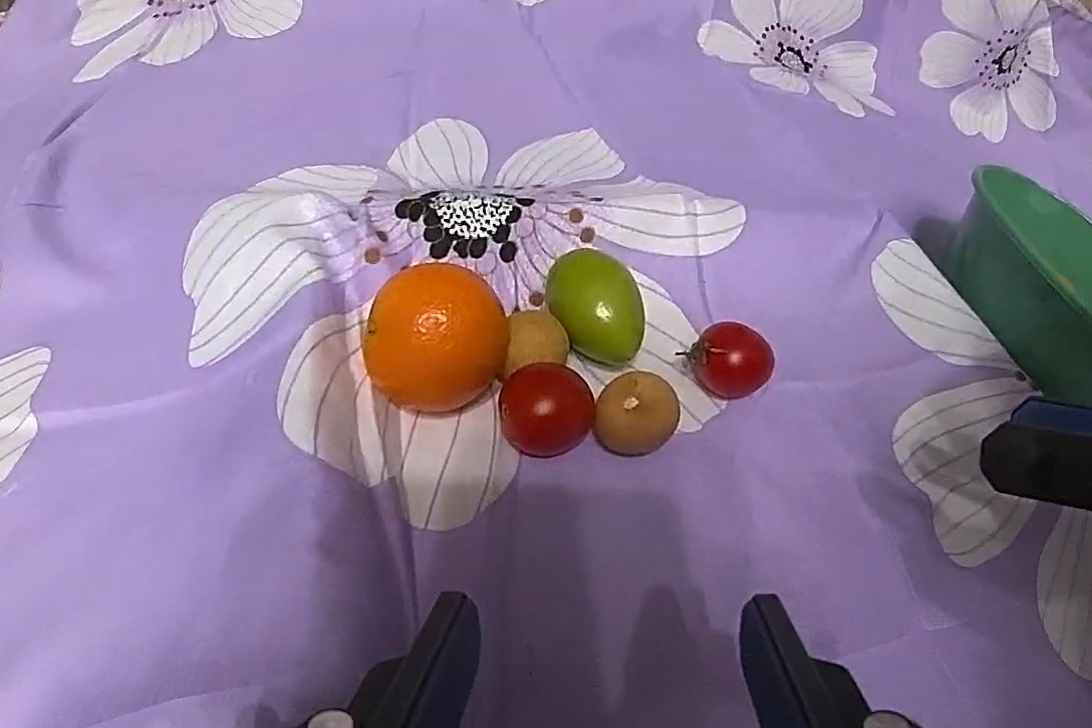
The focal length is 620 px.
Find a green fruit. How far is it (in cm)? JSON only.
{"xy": [592, 292], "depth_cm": 20.6}
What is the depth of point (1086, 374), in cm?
21.2
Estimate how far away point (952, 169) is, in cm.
49.0
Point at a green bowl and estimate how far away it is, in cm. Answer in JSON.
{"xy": [1082, 319], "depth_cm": 20.3}
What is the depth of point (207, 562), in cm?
12.8
